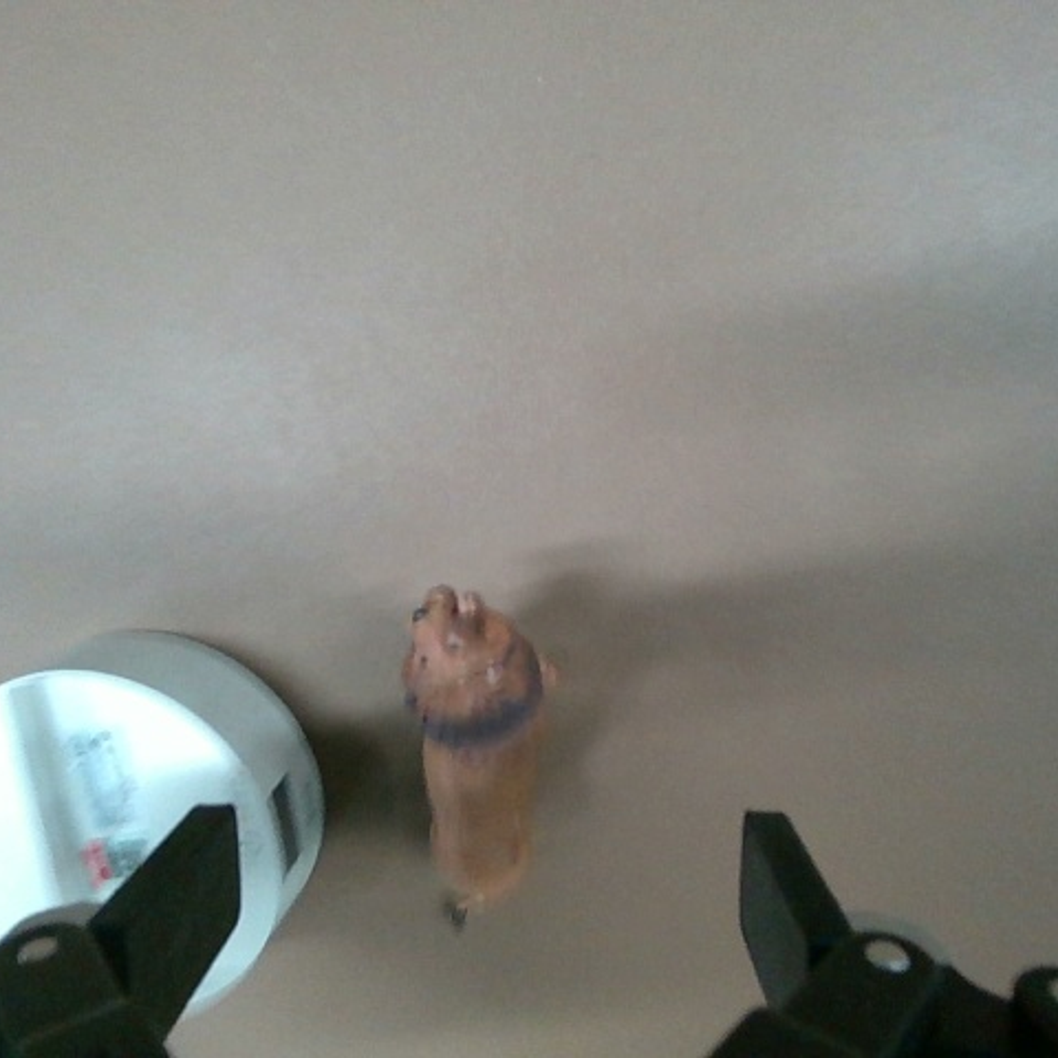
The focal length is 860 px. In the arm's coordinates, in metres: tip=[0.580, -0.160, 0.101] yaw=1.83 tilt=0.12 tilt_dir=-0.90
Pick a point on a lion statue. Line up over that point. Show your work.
Lion statue: pixel (474, 746)
Going straight down, the gripper lands at: (527, 753)
Offset right in the image ≈ -0.010 m
Offset up in the image ≈ 0.008 m
Image right, in the arm's axes = (cos(yaw), sin(yaw)) = (cos(1.83), sin(1.83)) = (-0.256, 0.967)
Image up, in the arm's axes = (-sin(yaw), cos(yaw)) = (-0.967, -0.256)
Move = offset right * image right + offset up * image up = -0.010 * (-0.256, 0.967) + 0.008 * (-0.967, -0.256) = (-0.005, -0.012) m
Goal = tip + move = (0.580, -0.160) + (-0.005, -0.012) = (0.575, -0.172) m
Distance to move = sqrt((-0.005)^2 + (-0.012)^2) = 0.013 m
Already lined up (within 0.02 m)? 0.013 < 0.02, so yes
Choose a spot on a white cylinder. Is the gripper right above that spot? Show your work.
White cylinder: pixel (109, 805)
Going straight down, the gripper lands at: (527, 753)
Offset right in the image ≈ -0.131 m
Offset up in the image ≈ -0.028 m
Image right, in the arm's axes = (cos(yaw), sin(yaw)) = (cos(1.83), sin(1.83)) = (-0.256, 0.967)
Image up, in the arm's axes = (-sin(yaw), cos(yaw)) = (-0.967, -0.256)
Move = offset right * image right + offset up * image up = -0.131 * (-0.256, 0.967) + (-0.028) * (-0.967, -0.256) = (0.061, -0.120) m
Goal = tip + move = (0.580, -0.160) + (0.061, -0.120) = (0.641, -0.280) m
Distance to move = sqrt(0.061^2 + (-0.120)^2) = 0.135 m
Lined up (within 0.02 m)? 0.135 >= 0.02, so no
